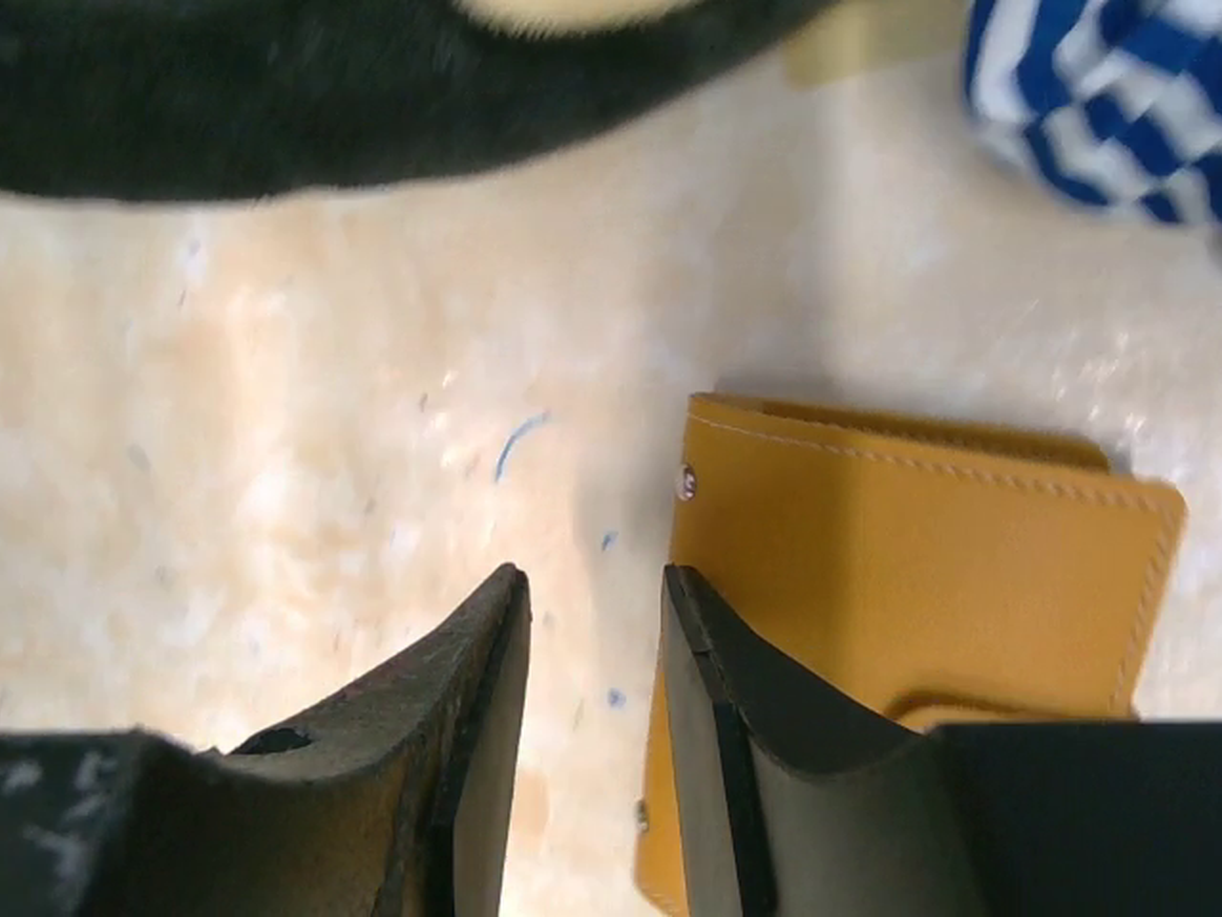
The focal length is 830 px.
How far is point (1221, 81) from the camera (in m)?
0.086
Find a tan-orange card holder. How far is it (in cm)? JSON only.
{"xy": [936, 553], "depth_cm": 13.4}
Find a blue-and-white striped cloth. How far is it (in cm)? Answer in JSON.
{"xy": [1217, 113], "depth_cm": 8.9}
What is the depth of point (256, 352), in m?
0.188
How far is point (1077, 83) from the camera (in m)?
0.088
